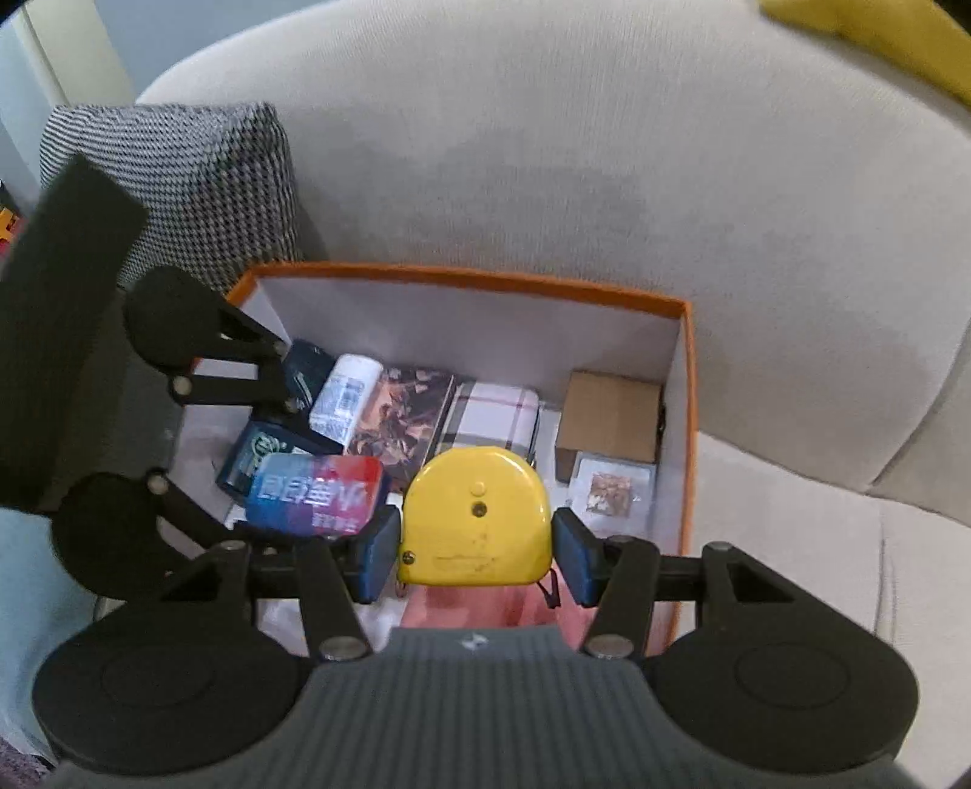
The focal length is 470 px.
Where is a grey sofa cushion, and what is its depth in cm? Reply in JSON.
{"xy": [210, 173], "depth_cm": 24.0}
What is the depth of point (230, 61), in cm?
28.2
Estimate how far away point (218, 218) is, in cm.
26.7
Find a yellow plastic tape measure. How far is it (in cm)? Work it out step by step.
Location: (477, 508)
Endpoints: (403, 516), (550, 516)
Size in pixels = 550 - 403 = 147 px
True size ≈ 4.2 cm
Depth = focal length × true size / size in pixels = 470 × 4.2 / 147 = 13.4 cm
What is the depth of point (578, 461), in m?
0.252
